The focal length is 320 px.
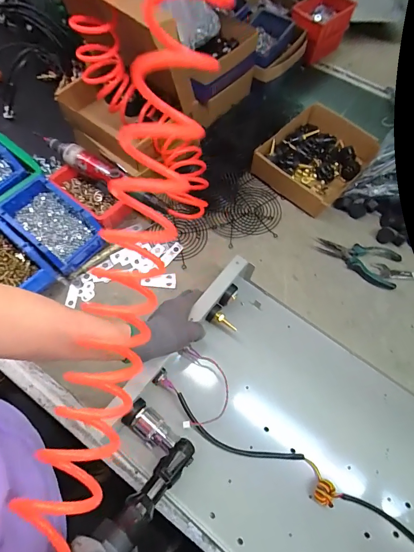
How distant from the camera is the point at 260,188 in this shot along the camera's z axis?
66.7 cm

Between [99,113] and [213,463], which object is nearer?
[213,463]

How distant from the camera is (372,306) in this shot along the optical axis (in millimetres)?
571

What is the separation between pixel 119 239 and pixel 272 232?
29.1 centimetres

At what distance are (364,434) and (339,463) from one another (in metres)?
0.058

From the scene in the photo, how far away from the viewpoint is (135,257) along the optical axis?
59.8 cm

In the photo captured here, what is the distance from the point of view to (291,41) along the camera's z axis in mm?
746

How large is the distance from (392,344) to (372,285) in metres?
0.108

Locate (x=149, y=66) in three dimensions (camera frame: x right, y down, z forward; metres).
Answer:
(-0.045, -0.165, 0.254)

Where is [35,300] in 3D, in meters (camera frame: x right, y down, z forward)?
(-0.187, 0.027, 0.352)

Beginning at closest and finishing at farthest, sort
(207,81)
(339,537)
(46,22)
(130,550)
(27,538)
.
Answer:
(27,538) < (130,550) < (339,537) < (207,81) < (46,22)

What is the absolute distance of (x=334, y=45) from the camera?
83.6 centimetres

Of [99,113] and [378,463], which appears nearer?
[378,463]

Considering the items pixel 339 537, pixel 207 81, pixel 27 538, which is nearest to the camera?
pixel 27 538

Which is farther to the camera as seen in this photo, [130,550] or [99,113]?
[99,113]

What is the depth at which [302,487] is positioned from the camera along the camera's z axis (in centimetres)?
44.3

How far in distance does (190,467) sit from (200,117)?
631mm

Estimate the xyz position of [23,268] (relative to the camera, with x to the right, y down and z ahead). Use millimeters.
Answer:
(-317, -13, 558)

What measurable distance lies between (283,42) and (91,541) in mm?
939

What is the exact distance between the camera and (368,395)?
494mm

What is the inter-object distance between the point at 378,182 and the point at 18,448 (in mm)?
718

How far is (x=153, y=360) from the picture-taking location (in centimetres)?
44.4

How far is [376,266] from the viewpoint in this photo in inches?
23.71
